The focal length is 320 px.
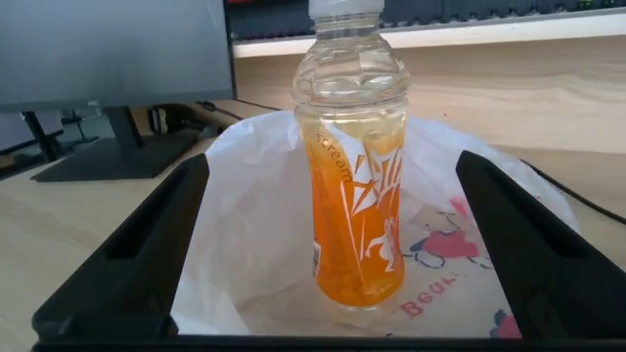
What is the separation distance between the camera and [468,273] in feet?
0.848

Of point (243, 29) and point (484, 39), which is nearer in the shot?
point (484, 39)

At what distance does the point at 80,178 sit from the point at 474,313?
23.31 inches

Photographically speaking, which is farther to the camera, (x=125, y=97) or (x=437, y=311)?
(x=125, y=97)

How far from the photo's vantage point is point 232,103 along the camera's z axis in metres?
0.656

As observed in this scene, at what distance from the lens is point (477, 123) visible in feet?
1.579

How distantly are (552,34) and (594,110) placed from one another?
12.8 cm

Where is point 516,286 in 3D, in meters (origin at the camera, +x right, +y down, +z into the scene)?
(0.055, 0.030, 0.086)

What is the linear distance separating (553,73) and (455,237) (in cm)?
28.9

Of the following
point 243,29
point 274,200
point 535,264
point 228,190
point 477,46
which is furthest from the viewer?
point 243,29

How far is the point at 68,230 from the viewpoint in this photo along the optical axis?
1.309 feet

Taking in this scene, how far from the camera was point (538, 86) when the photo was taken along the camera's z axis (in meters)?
0.428

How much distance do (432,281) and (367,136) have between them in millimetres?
165

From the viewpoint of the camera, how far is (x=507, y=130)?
0.468 metres

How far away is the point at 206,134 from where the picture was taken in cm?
63.9

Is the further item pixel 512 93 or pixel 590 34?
pixel 512 93

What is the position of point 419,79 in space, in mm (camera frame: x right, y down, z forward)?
(162, -145, 486)

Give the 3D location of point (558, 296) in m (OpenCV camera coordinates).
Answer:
(0.055, 0.027, 0.071)

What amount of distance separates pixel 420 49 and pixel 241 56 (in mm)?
275

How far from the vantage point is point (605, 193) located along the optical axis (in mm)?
334

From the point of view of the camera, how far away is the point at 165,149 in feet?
1.893

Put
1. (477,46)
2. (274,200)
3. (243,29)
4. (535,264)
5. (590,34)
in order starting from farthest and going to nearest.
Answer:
(243,29) > (477,46) > (590,34) > (274,200) > (535,264)

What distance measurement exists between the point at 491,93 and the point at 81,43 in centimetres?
64.9
